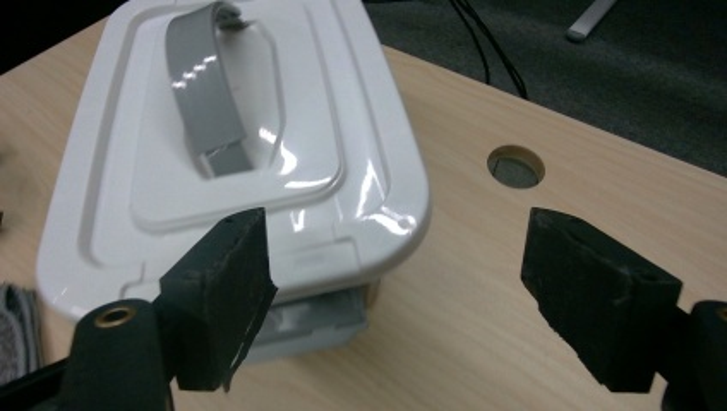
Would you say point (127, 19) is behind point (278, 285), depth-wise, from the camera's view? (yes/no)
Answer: Yes.
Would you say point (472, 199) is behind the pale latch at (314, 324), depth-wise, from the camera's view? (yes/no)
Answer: Yes.
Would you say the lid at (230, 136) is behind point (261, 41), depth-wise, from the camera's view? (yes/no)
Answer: No.
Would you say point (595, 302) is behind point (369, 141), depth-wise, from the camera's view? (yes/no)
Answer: No.
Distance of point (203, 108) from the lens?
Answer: About 17.0 cm.
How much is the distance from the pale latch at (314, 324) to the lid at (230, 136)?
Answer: About 9.2 cm.
